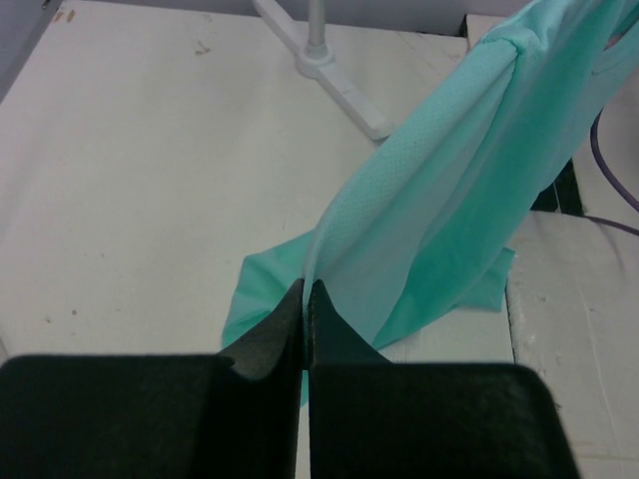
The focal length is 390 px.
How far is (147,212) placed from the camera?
490mm

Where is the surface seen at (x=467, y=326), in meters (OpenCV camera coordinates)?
(0.163, 0.097, 0.445)

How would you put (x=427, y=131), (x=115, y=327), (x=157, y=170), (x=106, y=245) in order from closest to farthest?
(x=427, y=131)
(x=115, y=327)
(x=106, y=245)
(x=157, y=170)

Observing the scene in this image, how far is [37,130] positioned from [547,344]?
0.71m

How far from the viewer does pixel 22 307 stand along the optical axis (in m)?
0.43

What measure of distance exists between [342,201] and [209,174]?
42.5 centimetres

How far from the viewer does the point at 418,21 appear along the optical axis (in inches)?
27.80

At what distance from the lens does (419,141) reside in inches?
5.36

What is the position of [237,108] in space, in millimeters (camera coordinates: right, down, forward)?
(-131, -199, 574)

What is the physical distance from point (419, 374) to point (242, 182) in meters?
0.50

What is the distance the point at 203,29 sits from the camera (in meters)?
0.65

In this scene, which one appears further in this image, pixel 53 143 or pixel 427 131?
pixel 53 143

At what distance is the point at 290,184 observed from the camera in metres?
0.52

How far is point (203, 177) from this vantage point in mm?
517

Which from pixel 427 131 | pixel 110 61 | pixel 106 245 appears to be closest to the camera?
pixel 427 131

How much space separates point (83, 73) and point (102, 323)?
40.6 cm

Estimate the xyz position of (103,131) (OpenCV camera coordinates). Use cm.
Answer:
(-31.3, -15.7, 54.2)

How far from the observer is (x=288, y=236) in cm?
48.5

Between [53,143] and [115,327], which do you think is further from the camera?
[53,143]

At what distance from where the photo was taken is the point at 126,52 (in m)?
0.61

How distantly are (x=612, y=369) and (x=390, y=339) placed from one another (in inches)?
9.80

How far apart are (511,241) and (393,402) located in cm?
51.0

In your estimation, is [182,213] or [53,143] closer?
[182,213]
